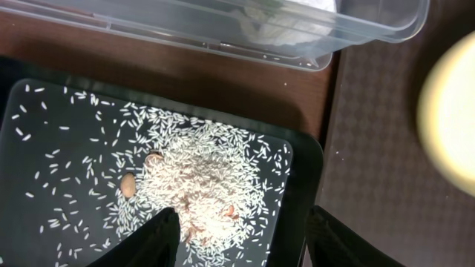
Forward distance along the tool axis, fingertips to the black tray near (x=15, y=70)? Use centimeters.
10.7 cm

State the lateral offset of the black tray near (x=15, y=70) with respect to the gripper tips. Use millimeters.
164 mm left

